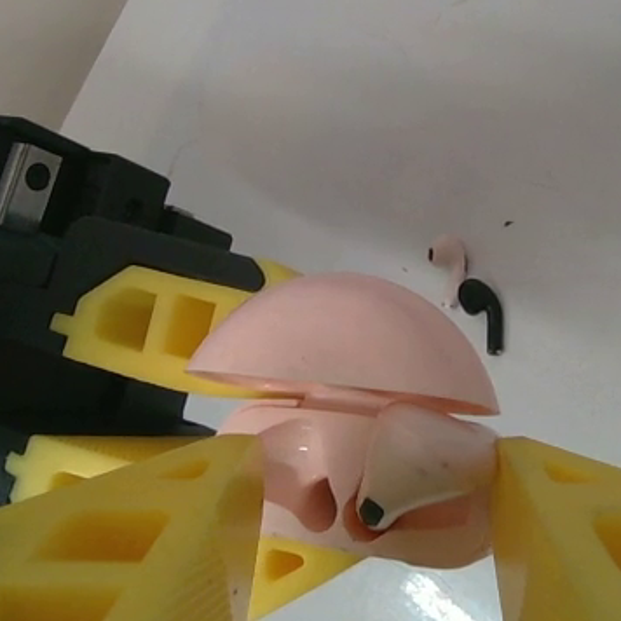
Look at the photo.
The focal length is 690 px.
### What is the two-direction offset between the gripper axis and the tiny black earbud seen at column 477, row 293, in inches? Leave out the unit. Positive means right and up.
[1.7, -3.3]

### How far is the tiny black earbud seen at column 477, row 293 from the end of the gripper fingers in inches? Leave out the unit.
7.8

